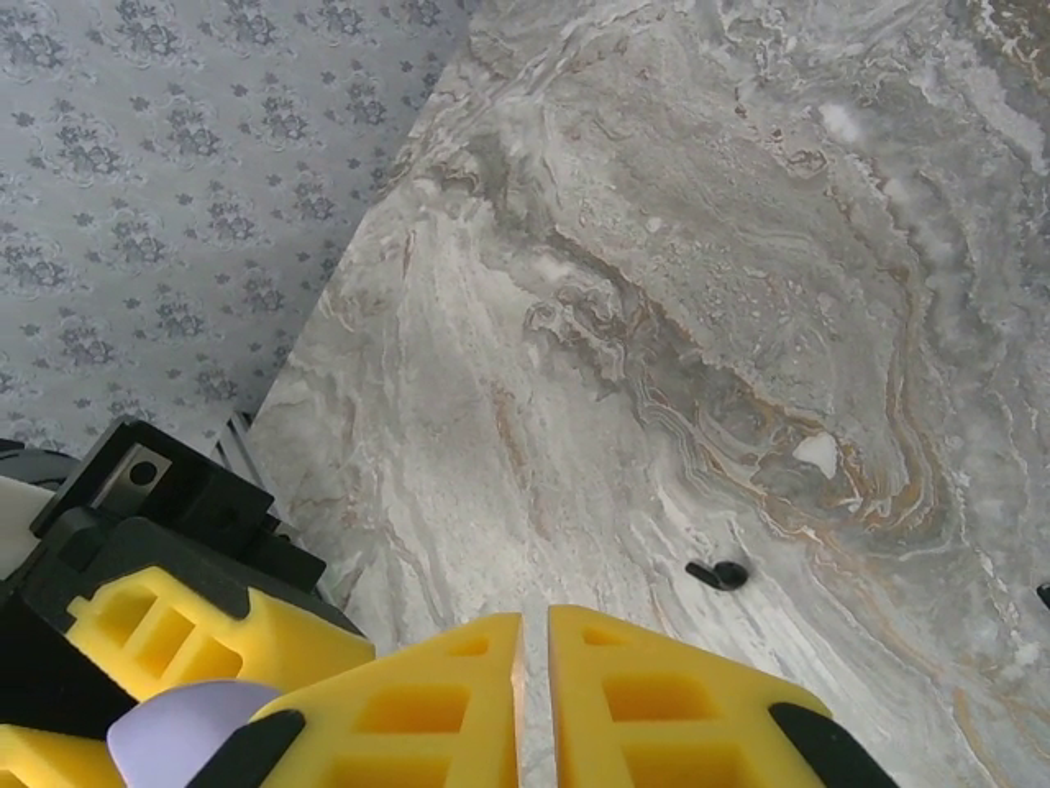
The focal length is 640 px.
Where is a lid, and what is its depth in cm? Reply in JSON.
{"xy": [179, 734], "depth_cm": 8.8}
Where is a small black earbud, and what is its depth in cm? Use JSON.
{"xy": [719, 573], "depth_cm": 30.1}
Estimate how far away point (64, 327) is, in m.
0.60
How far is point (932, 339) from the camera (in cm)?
27.9
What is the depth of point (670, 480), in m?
0.34
